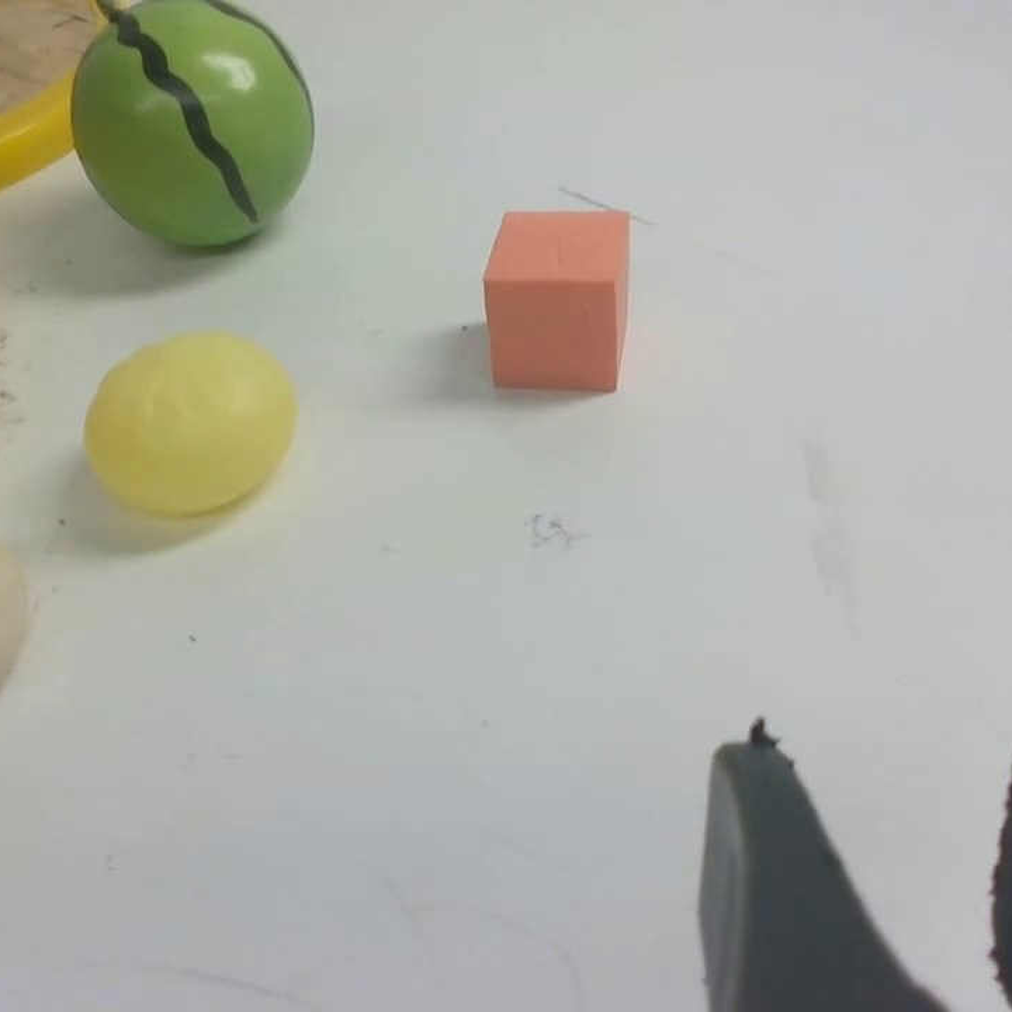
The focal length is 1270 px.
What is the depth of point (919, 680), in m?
0.26
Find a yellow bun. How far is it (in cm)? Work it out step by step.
Position in the image: (194, 405)
Endpoints: (87, 453), (294, 394)
Span in pixels = sqrt((294 - 87)^2 + (453 - 394)^2) = 215 px
True span ≈ 5.3 cm
Depth = focal length * true span / span in pixels = 1270 * 5.3 / 215 = 31.3 cm
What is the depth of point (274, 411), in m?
0.32
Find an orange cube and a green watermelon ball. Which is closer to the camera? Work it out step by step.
Orange cube: at (557, 271), depth ≈ 31.7 cm
Green watermelon ball: at (194, 128), depth ≈ 36.8 cm
Compare the depths: 31.7 < 36.8
Closer to the camera: orange cube
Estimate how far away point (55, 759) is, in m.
0.28
